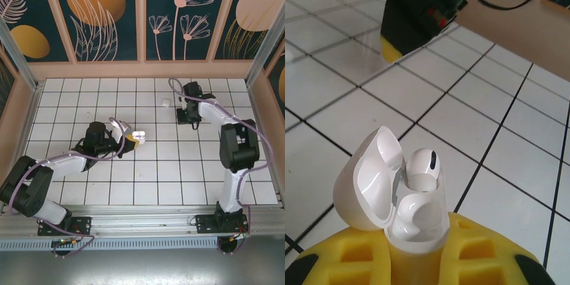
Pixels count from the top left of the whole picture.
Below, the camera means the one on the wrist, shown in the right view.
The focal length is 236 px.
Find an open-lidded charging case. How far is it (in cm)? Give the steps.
Location: (419, 222)
Opposite edges: (348, 161), (446, 236)
Apparent span = sqrt((446 - 348)**2 + (236 - 161)**2) = 123 px
Physical span ~ 3.9 cm
Depth = focal length * physical span / apparent span = 236 * 3.9 / 123 = 7.5 cm
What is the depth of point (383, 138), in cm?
10.2
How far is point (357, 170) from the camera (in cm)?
7.2
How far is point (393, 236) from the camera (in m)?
0.071
